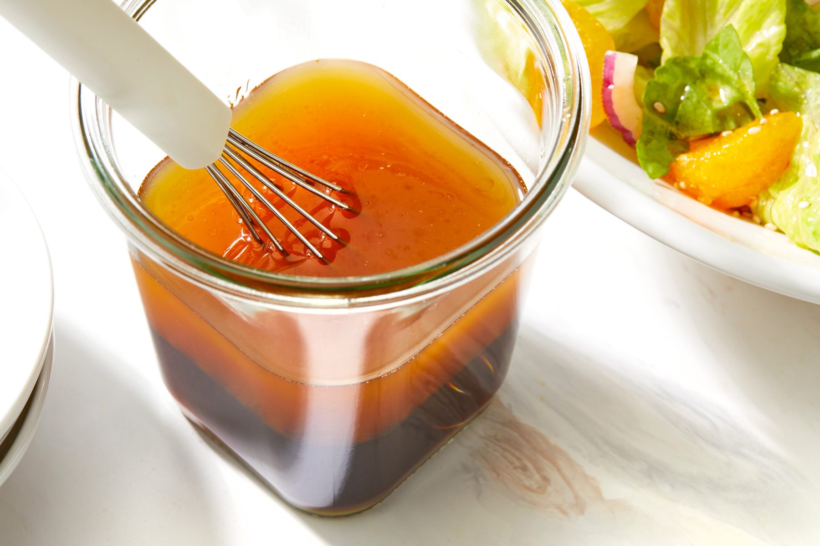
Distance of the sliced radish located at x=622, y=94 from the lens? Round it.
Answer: 13 in
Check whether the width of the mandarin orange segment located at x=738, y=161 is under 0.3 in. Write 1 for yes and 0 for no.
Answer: 0
